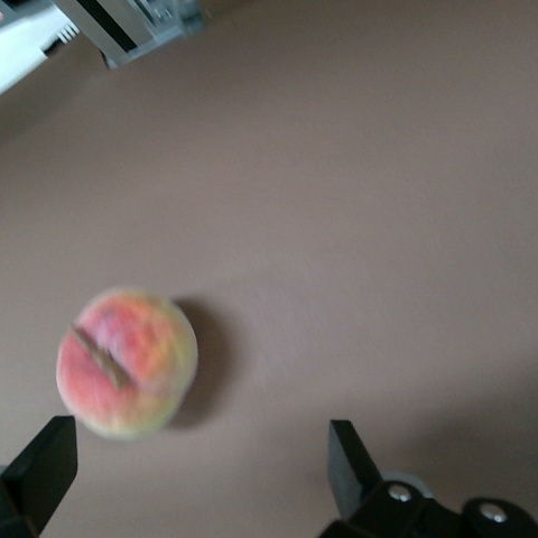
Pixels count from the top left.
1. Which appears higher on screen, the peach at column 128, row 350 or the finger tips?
The peach at column 128, row 350.
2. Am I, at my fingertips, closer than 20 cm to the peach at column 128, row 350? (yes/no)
Yes.
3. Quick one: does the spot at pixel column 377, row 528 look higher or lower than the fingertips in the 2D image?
Lower.
